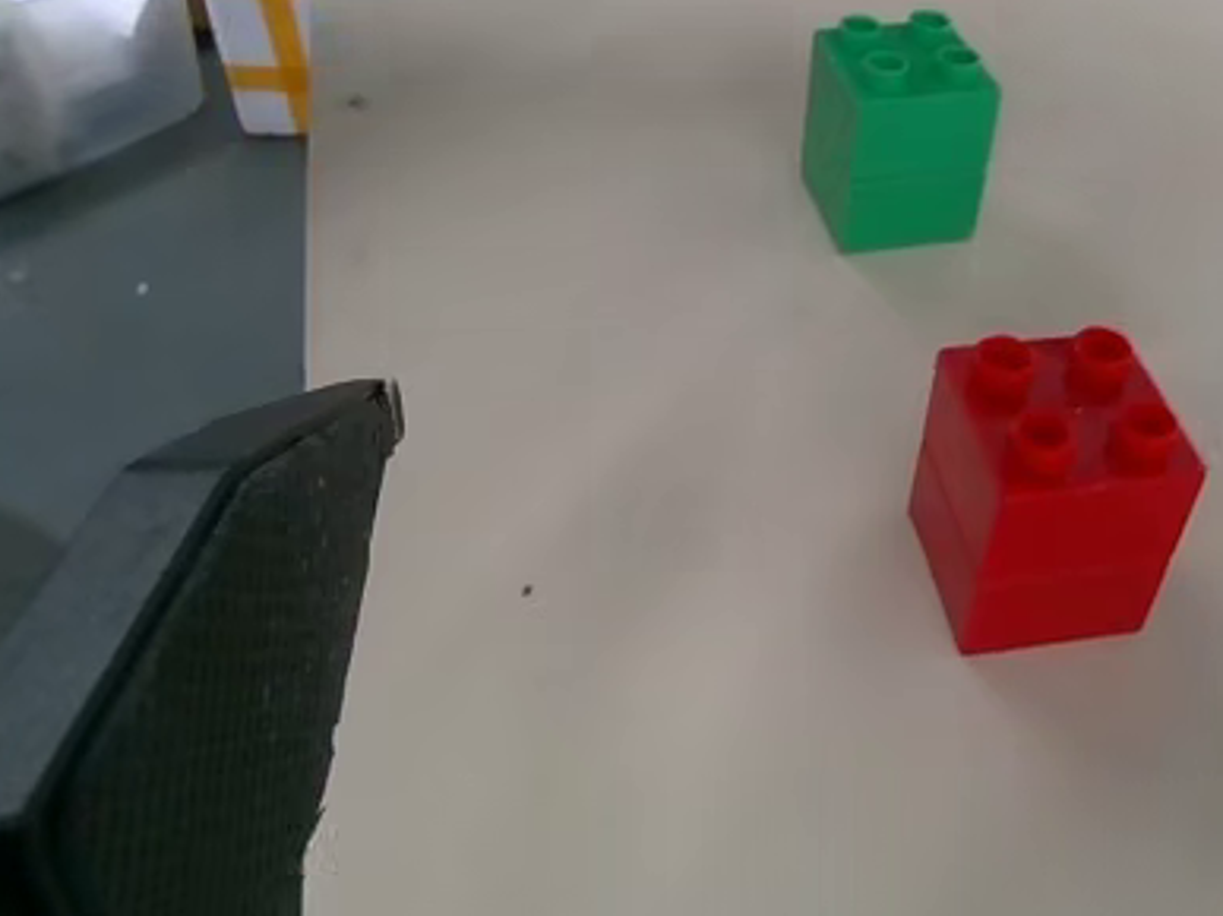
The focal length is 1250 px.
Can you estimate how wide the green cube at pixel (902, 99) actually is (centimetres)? 4.1cm
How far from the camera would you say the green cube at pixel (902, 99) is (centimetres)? 24.8cm
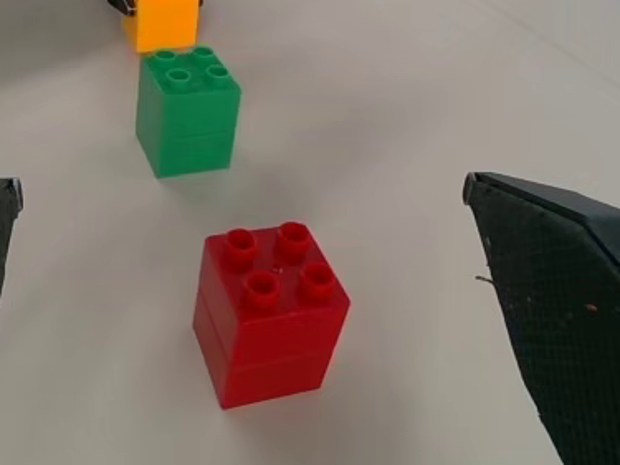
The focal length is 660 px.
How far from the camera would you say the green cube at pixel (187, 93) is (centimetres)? 24.1cm
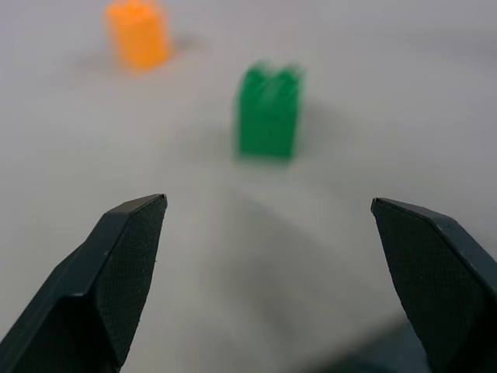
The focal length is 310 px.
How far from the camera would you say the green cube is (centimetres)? 15.5cm
